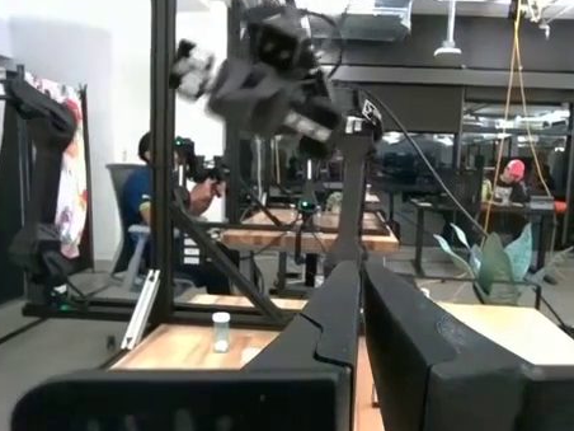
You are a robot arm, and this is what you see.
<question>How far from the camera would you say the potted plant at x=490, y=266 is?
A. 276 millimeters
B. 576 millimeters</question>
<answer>B.</answer>
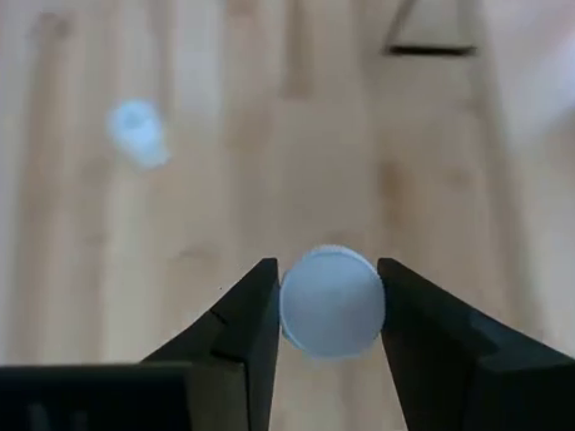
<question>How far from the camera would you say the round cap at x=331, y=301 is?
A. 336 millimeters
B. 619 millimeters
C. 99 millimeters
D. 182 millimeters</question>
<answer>C.</answer>
